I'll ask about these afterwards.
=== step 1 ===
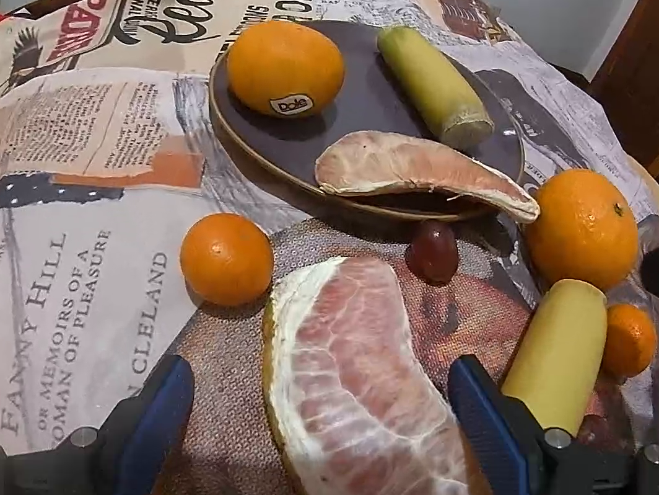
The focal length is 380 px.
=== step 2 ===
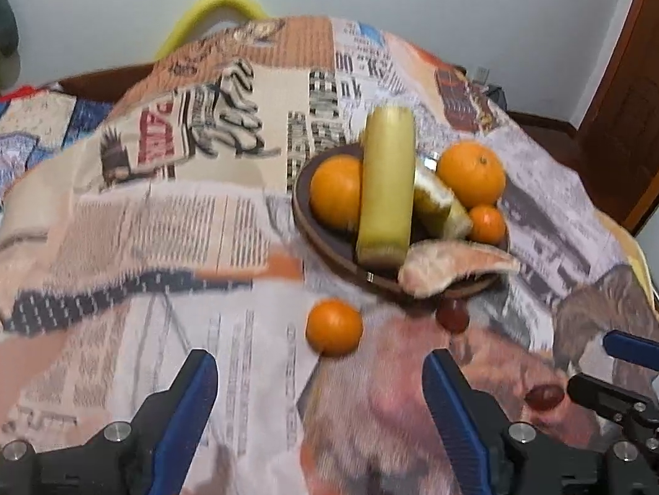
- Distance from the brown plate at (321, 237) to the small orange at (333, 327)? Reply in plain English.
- Roughly 9 centimetres.
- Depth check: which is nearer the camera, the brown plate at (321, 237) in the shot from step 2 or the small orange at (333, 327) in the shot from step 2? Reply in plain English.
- The small orange.
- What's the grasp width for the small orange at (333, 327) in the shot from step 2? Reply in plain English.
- 3 centimetres, roughly.
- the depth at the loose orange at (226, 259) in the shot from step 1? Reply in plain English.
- It's roughly 12 centimetres from the lens.
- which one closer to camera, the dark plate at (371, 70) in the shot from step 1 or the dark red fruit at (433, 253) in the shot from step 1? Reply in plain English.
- The dark red fruit.
